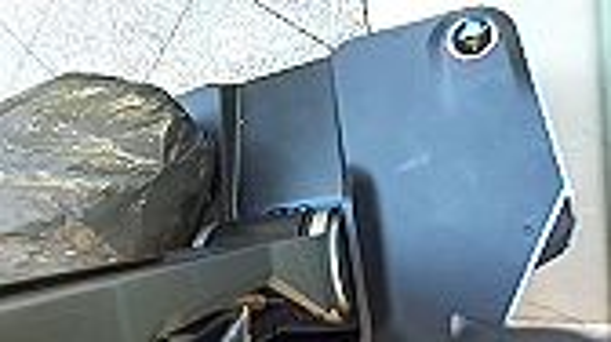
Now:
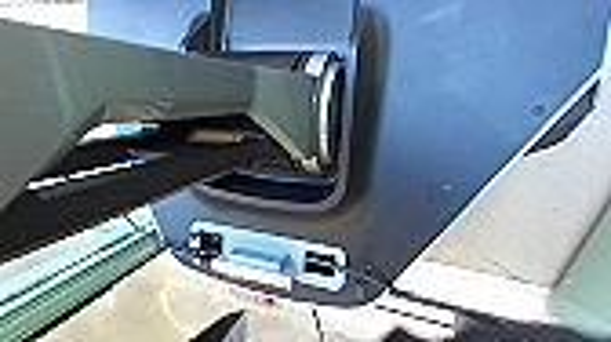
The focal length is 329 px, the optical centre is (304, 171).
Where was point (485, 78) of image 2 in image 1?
[469, 208]
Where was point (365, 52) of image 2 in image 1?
[359, 204]
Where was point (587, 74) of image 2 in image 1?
[554, 194]
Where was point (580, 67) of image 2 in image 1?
[545, 188]
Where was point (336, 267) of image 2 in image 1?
out of view
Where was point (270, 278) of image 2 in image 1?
out of view
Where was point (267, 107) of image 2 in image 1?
[283, 274]
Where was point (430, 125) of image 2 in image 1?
[434, 257]
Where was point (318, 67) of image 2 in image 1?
[320, 227]
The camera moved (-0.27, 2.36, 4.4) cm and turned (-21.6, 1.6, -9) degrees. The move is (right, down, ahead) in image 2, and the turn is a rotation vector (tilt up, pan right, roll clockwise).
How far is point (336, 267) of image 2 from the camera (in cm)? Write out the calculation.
Match in image 1: out of view, so can't triangulate
Estimated depth ≈ 40.0 cm
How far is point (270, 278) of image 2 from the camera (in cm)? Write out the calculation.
Match in image 1: out of view, so can't triangulate
Estimated depth ≈ 41.7 cm
